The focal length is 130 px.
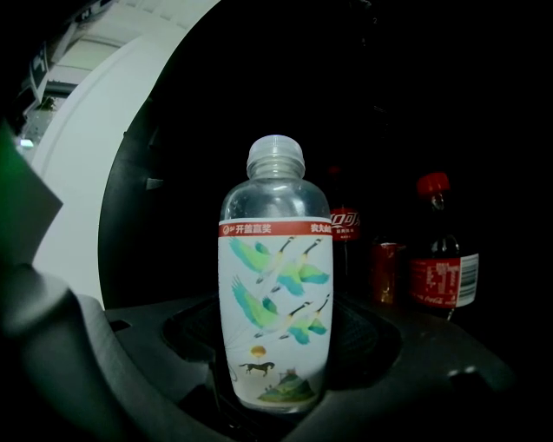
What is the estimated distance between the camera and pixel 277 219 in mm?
57

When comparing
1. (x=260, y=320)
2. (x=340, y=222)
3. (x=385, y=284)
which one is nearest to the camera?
(x=260, y=320)

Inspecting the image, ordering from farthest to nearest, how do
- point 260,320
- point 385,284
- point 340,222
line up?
point 340,222 → point 385,284 → point 260,320

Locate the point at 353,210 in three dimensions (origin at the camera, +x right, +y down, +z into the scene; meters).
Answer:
(0.106, -0.014, 0.164)

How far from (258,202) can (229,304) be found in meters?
0.05

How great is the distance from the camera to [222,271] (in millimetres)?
60

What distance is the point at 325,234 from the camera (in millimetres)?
63

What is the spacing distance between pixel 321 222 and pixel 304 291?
3.3 cm

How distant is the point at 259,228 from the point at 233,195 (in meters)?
0.03

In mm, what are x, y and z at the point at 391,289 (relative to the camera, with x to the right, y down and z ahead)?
(126, 76, 107)

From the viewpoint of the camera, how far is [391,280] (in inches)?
4.32

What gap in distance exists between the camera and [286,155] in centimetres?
7.7

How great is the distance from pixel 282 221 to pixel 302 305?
0.04 meters

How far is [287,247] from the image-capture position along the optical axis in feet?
0.18

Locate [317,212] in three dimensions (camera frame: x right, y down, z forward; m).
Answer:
(0.020, -0.004, 0.064)

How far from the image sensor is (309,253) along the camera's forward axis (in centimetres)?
5.7

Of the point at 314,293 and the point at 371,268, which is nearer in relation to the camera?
the point at 314,293

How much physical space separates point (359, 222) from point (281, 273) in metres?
0.16

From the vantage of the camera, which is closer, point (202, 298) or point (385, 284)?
point (202, 298)

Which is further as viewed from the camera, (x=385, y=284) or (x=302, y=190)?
(x=385, y=284)

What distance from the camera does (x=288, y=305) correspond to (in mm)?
50

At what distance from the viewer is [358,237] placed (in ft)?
0.52

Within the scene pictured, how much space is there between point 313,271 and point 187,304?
6.2cm
